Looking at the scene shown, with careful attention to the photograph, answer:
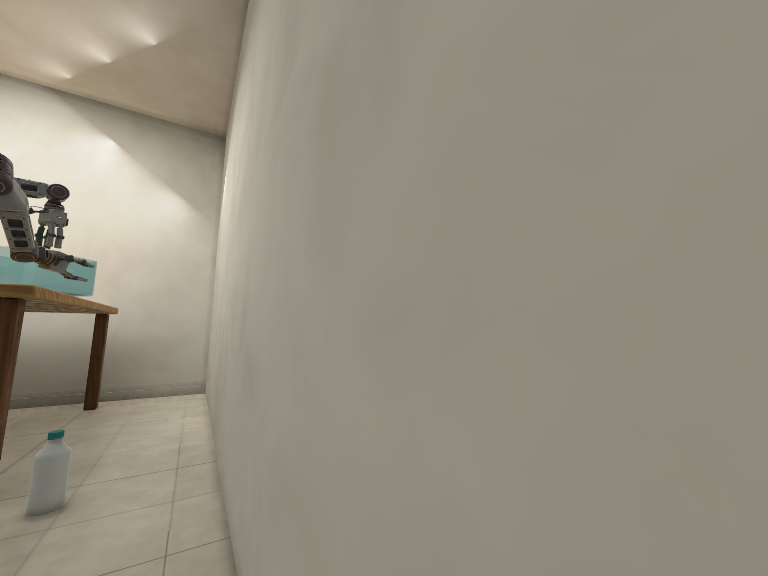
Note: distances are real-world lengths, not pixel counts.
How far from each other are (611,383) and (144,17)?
3.02 metres

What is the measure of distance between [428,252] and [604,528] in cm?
15.7

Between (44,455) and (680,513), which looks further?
(44,455)

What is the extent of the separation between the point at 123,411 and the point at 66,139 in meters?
2.26

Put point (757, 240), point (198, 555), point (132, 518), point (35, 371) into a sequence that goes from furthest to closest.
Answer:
point (35, 371) → point (132, 518) → point (198, 555) → point (757, 240)

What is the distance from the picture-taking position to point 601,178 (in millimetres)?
123

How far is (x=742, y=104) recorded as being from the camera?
92mm

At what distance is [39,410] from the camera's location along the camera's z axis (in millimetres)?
2232

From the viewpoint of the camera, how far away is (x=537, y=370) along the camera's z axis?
0.14 m

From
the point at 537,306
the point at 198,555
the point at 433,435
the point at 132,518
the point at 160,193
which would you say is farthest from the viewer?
the point at 160,193

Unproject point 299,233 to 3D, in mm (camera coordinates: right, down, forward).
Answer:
(-134, -87, 500)

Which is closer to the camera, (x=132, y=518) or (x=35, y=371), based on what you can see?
(x=132, y=518)

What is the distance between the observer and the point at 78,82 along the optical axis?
99.15 inches

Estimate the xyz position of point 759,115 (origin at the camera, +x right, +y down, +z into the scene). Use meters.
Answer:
(0.106, -0.049, 0.089)

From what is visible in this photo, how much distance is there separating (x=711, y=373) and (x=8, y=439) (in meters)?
2.70

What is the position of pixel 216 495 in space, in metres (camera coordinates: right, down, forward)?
(-0.591, 0.733, 1.111)

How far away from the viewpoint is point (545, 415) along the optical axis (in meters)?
0.14

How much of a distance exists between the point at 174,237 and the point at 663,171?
3476 mm

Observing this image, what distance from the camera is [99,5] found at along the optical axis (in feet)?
6.29

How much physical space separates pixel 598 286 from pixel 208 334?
10.981 ft

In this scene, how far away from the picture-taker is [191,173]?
9.937 feet

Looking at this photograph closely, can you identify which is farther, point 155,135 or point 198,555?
point 155,135

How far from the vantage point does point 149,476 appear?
1.25 meters
